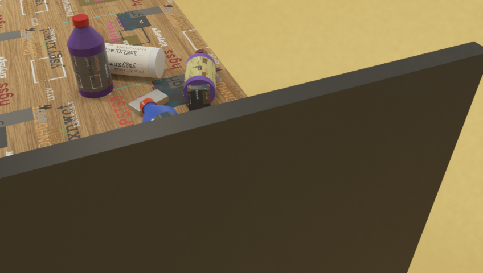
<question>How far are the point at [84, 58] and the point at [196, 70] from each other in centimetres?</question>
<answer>21</answer>
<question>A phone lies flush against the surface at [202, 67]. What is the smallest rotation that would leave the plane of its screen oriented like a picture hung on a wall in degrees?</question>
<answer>78</answer>
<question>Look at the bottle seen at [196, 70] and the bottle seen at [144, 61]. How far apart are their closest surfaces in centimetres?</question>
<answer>6</answer>
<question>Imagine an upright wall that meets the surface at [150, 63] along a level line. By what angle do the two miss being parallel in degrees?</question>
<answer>26</answer>
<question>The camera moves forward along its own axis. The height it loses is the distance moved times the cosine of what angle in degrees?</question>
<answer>51</answer>
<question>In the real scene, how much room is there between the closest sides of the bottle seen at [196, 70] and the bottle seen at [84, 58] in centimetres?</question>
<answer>15</answer>
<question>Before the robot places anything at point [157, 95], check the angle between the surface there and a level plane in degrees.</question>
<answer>0</answer>
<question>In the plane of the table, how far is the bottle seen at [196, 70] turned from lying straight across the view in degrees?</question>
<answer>88</answer>
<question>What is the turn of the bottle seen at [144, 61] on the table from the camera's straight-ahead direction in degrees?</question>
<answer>80</answer>
